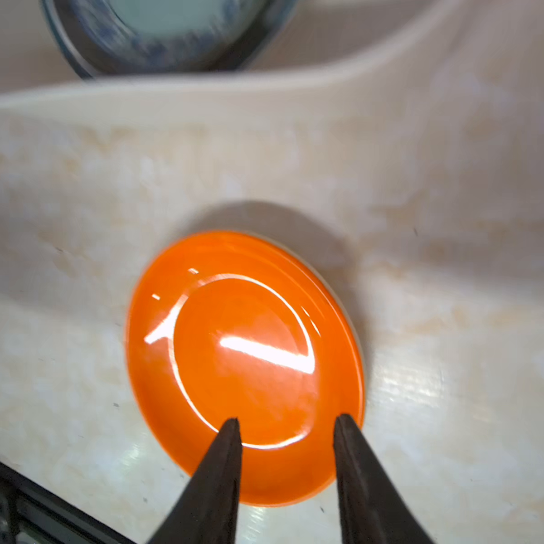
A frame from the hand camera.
fingertips to the orange plate located at (245,367) under 0.23 m?
1. Yes 2. No
Answer:
1.
